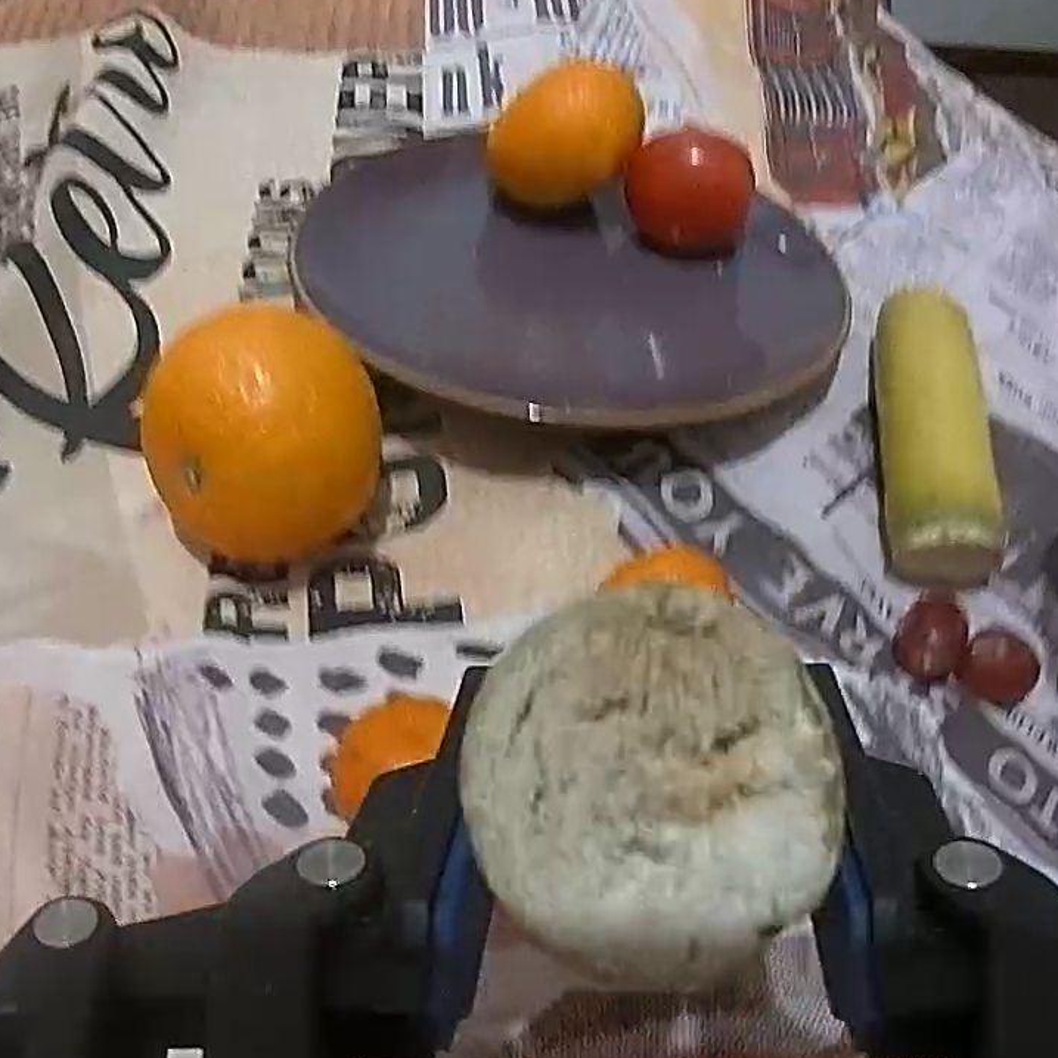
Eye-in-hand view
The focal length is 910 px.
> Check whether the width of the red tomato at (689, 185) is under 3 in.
Yes.
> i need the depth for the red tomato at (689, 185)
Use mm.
That's 323 mm.
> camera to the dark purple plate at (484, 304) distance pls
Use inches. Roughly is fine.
The dark purple plate at (484, 304) sits about 12 in away.
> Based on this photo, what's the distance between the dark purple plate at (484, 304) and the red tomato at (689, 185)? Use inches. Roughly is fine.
approx 3 in
